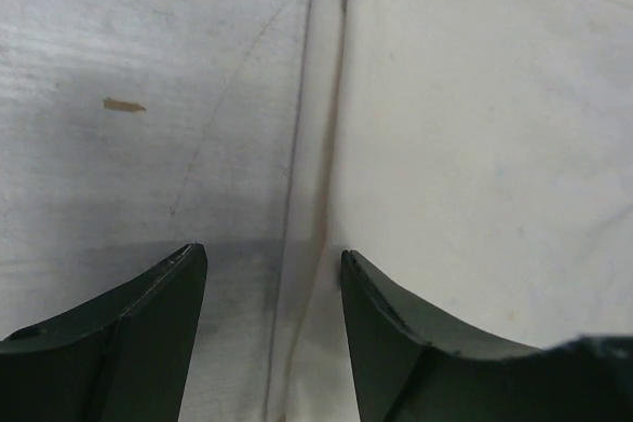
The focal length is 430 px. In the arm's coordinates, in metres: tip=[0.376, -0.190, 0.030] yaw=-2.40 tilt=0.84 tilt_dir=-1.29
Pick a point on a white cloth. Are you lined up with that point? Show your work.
White cloth: at (463, 152)
Where the gripper would land if it went straight down: (256, 248)
Offset right in the image ≈ 0.103 m
Offset up in the image ≈ 0.037 m
Image right, in the arm's axes = (cos(yaw), sin(yaw)) = (cos(-2.40), sin(-2.40)) = (-0.737, -0.675)
Image up, in the arm's axes = (-sin(yaw), cos(yaw)) = (0.675, -0.737)
Move = offset right · image right + offset up · image up = 0.103 · (-0.737, -0.675) + 0.037 · (0.675, -0.737) = (-0.051, -0.097) m
Goal = tip + move = (0.376, -0.190) + (-0.051, -0.097) = (0.325, -0.287) m
Length of the move = √((-0.051)² + (-0.097)²) = 0.110 m
Lined up (within 0.02 m)? 0.110 ≥ 0.02, so no
